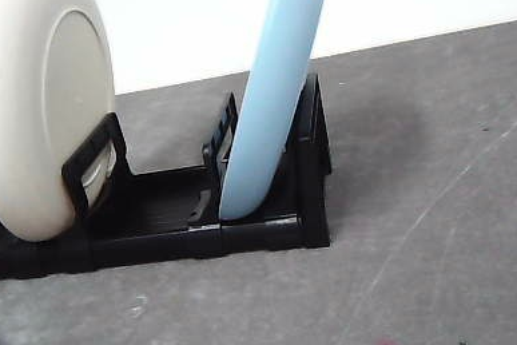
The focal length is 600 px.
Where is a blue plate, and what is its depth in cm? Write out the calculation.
Pixel: (277, 76)
Edge pixels: (250, 72), (300, 86)
Size in pixels = sqrt((300 - 250)**2 + (86 - 72)**2) = 52 px
Real size ~ 2.8 cm
Depth = focal length * real size / size in pixels = 600 * 2.8 / 52 = 32.3 cm
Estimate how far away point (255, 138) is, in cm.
32.8
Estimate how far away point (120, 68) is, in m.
0.76
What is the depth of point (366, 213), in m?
0.42
